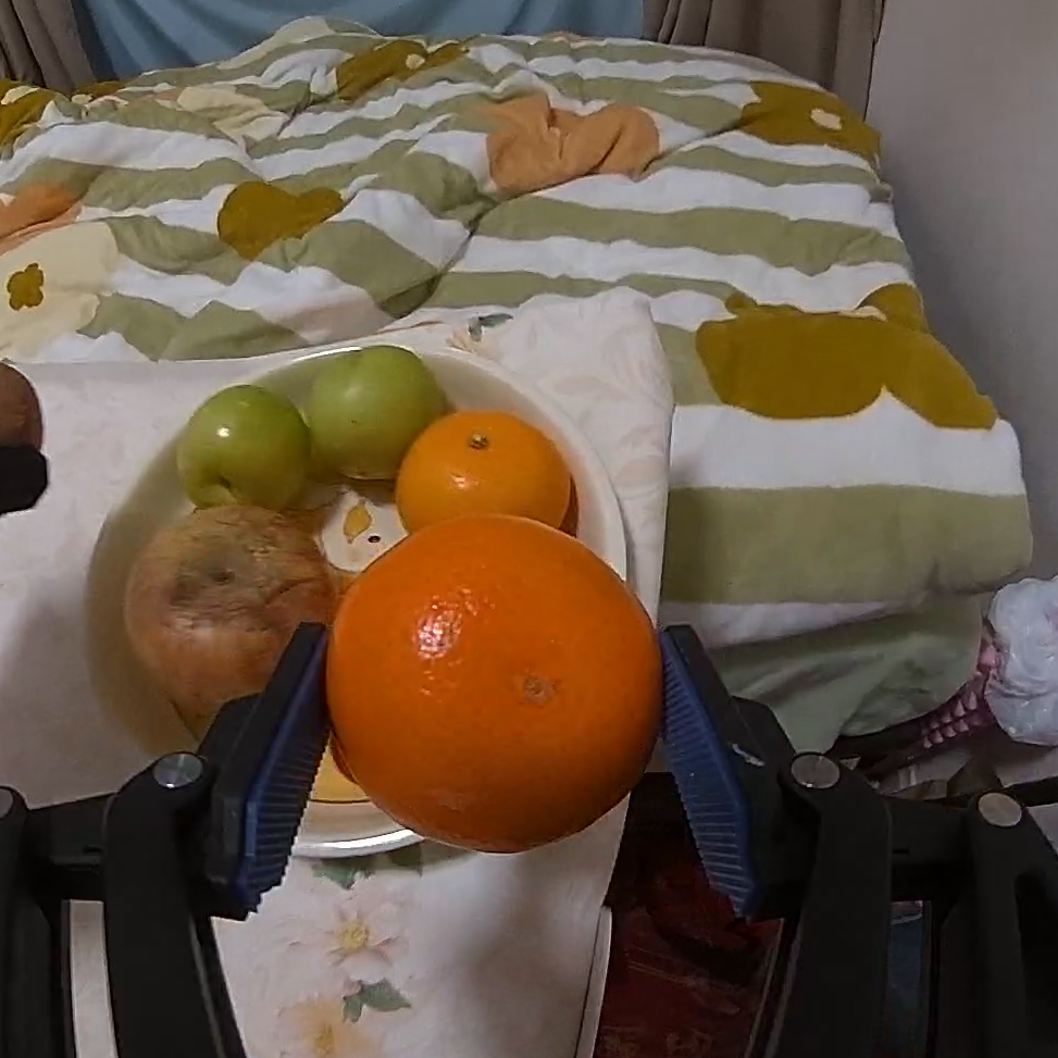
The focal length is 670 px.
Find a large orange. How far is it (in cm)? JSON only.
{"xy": [492, 663], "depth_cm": 9.3}
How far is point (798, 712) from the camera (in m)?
0.48
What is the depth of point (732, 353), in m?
0.45
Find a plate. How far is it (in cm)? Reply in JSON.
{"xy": [359, 526], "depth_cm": 25.9}
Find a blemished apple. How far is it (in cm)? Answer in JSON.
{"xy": [245, 443], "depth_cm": 23.2}
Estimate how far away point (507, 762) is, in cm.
8.9
